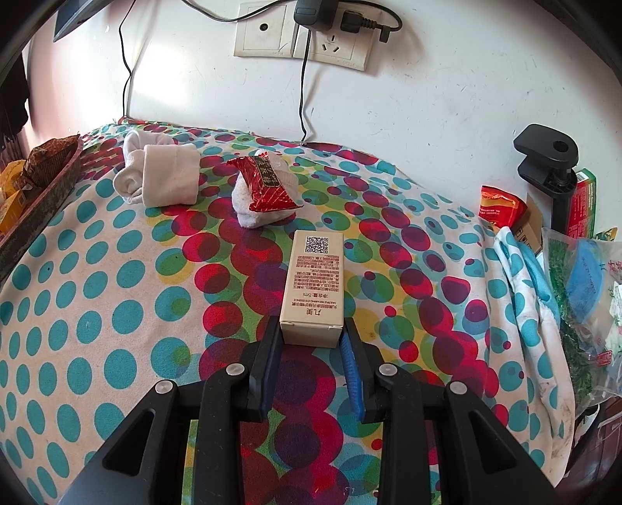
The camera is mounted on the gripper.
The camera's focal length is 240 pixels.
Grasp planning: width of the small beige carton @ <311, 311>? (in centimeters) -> 3 centimeters
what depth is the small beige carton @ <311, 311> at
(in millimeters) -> 108 millimeters
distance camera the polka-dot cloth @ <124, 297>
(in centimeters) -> 12 centimeters
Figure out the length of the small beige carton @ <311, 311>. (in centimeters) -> 6 centimeters
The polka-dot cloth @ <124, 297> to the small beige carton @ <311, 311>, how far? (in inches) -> 5 inches
